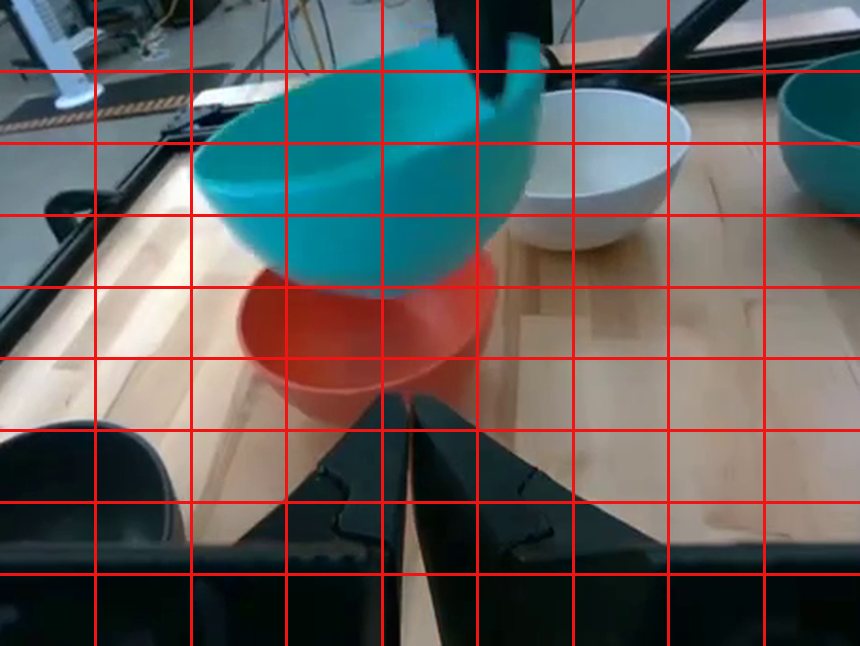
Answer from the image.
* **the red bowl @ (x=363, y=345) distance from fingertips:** 29.2 cm
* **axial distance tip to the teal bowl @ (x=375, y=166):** 11.1 cm
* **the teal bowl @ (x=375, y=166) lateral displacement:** left 0.2 cm
